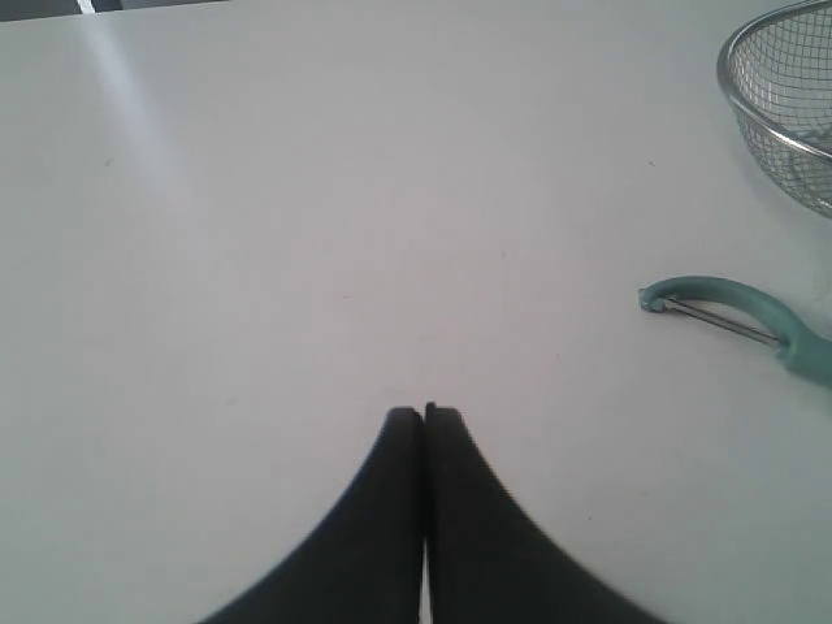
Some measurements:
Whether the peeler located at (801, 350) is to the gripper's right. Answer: yes
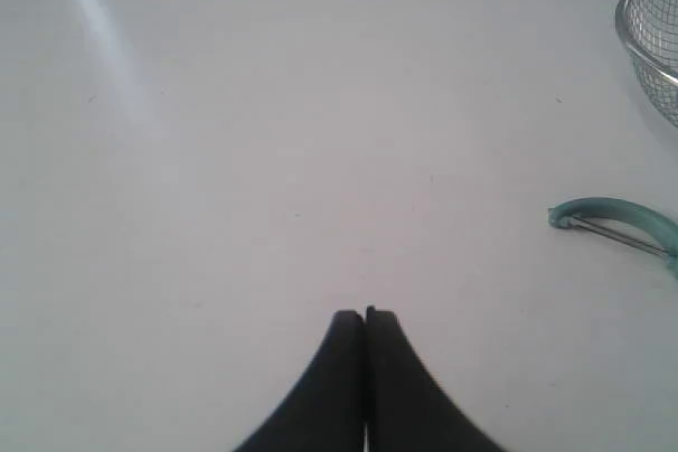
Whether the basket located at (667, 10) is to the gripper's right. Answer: yes
